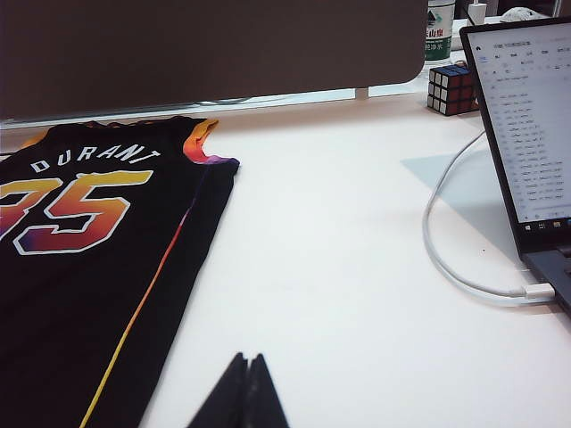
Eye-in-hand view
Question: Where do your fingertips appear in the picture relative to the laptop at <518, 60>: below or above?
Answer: below

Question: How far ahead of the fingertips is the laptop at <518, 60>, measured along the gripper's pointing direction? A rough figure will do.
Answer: around 32 centimeters

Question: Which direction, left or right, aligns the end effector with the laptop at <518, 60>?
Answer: right

